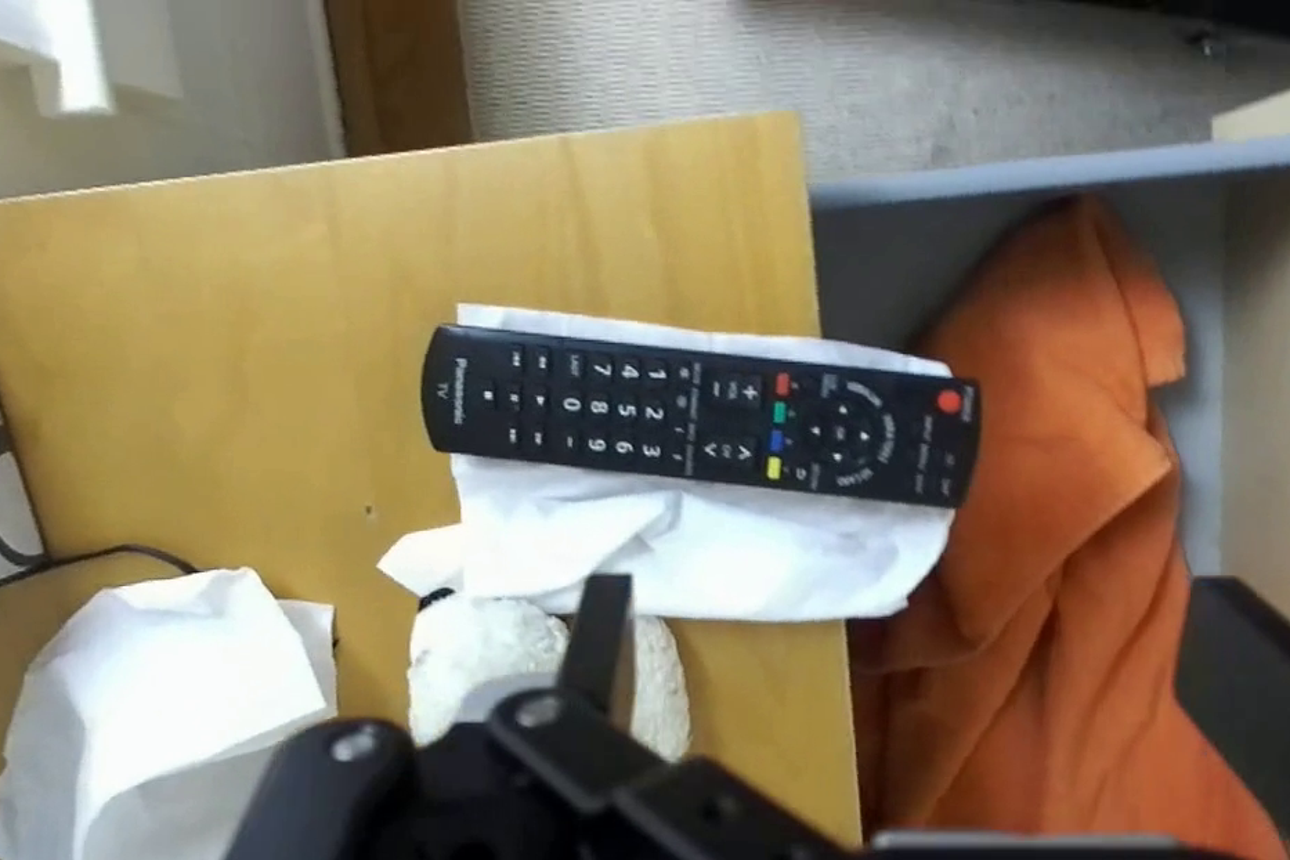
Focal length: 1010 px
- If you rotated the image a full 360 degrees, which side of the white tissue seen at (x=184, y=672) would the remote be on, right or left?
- right
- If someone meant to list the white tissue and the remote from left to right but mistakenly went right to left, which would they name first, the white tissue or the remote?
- the remote
